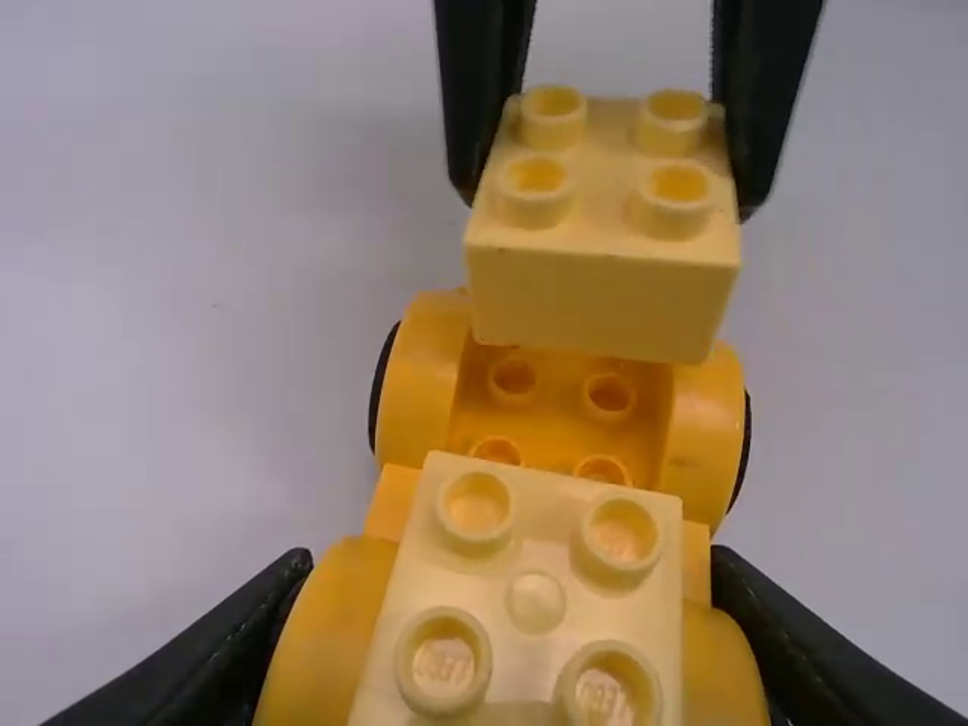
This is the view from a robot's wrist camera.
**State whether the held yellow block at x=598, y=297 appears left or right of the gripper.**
Right.

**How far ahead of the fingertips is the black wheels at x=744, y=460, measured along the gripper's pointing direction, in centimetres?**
Around 1.0 cm to go.

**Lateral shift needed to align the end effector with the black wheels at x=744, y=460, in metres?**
It comes to 0.040 m to the right.

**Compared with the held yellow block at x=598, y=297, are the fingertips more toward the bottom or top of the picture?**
The fingertips are nearer the bottom of the picture than the held yellow block at x=598, y=297.

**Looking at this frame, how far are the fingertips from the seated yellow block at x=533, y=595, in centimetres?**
Around 3.3 cm, I'd say.

